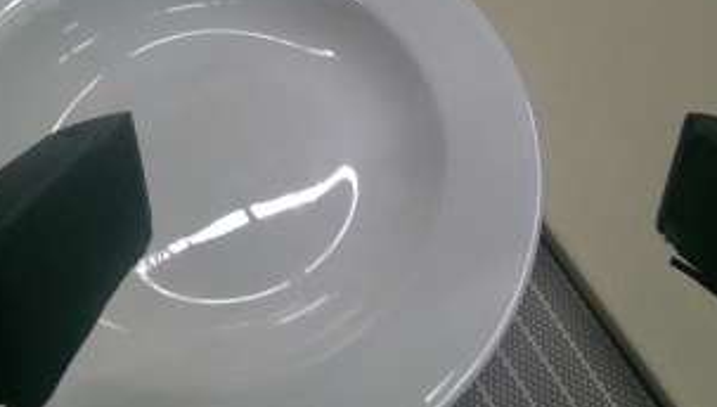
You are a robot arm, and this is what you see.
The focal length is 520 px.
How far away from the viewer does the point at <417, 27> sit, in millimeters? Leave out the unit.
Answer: 191
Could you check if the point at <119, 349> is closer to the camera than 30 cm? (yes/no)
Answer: yes
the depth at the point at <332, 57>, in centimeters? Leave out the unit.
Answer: 20.3
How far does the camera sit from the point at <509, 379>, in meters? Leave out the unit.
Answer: 0.175
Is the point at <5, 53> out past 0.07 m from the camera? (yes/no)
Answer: yes
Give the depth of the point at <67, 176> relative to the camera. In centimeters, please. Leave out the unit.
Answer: 6.9
